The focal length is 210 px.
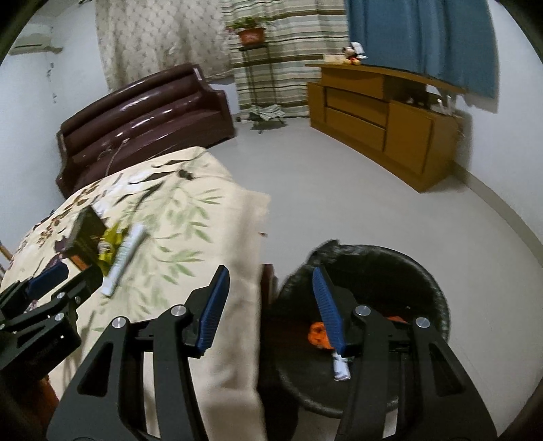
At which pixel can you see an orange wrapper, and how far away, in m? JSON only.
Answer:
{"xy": [317, 334], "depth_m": 0.279}

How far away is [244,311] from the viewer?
17.1 centimetres

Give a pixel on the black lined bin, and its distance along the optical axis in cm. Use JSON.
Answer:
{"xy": [424, 271], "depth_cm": 23.4}

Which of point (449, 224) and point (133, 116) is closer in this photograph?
point (449, 224)

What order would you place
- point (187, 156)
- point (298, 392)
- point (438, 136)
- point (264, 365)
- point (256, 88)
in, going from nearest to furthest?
point (298, 392)
point (264, 365)
point (187, 156)
point (438, 136)
point (256, 88)

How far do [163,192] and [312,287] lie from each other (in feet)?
0.880

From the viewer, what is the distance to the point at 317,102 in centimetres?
166.8

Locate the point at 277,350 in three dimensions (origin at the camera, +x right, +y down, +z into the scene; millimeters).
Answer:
(7, 170, 232)

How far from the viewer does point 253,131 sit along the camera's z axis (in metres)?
2.152

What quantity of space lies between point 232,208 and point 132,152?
1.801 meters

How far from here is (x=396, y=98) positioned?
964mm

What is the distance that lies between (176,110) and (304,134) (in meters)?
1.413

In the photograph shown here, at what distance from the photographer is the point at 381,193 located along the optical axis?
111.2 centimetres

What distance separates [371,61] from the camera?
1.153m

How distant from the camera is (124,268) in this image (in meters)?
0.187

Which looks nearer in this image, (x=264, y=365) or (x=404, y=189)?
(x=264, y=365)

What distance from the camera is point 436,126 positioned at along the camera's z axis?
30.14 inches

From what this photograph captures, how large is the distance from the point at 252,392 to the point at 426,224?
113.3 centimetres

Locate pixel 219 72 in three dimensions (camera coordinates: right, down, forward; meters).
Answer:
(-0.639, -1.804, 2.055)
